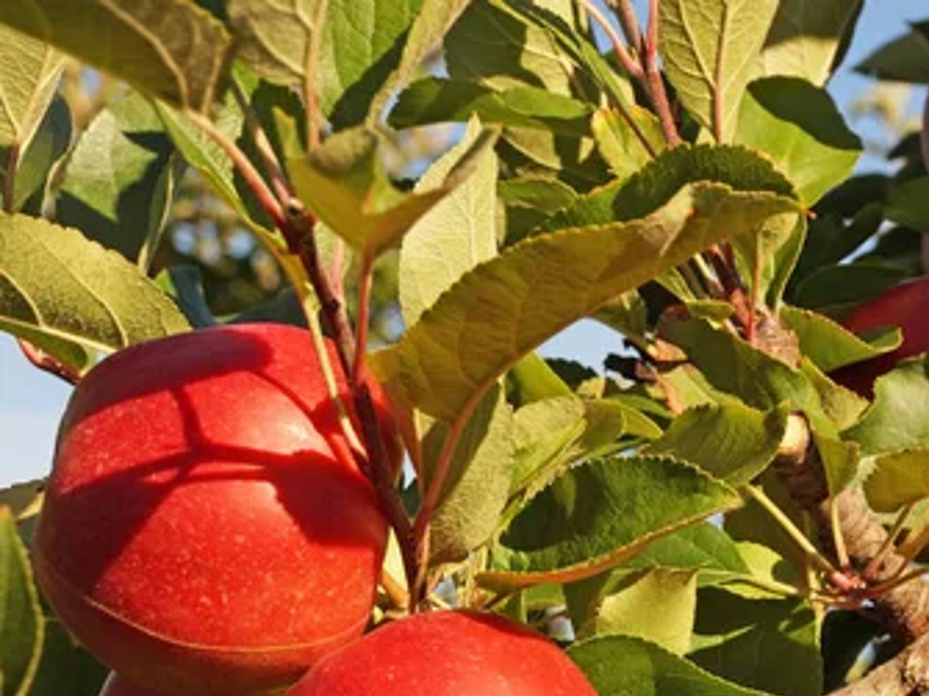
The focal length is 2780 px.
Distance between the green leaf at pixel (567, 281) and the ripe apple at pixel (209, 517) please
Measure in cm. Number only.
9.0

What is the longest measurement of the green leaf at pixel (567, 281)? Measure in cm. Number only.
8.1

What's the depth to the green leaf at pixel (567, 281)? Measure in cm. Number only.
52.0

